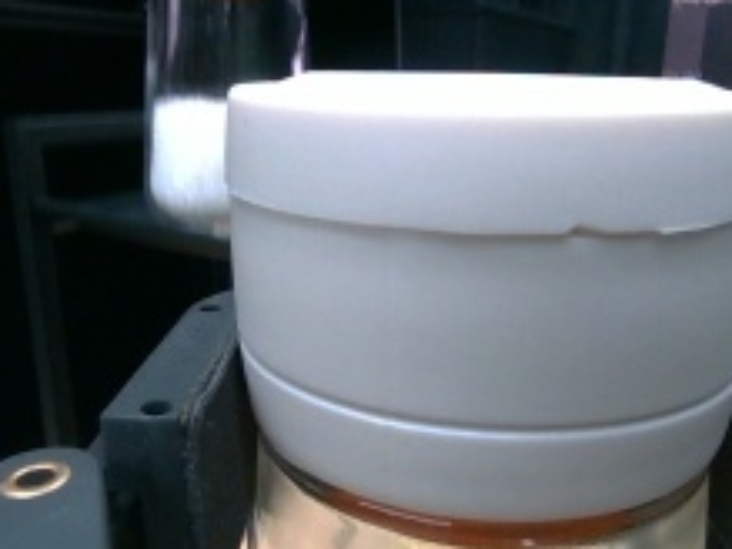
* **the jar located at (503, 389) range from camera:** 6.2 centimeters.
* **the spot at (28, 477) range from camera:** 6.9 centimeters.
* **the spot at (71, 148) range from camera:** 30.3 centimeters.
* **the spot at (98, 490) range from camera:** 6.6 centimeters.
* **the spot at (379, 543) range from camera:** 7.0 centimeters.
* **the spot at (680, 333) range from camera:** 6.3 centimeters.
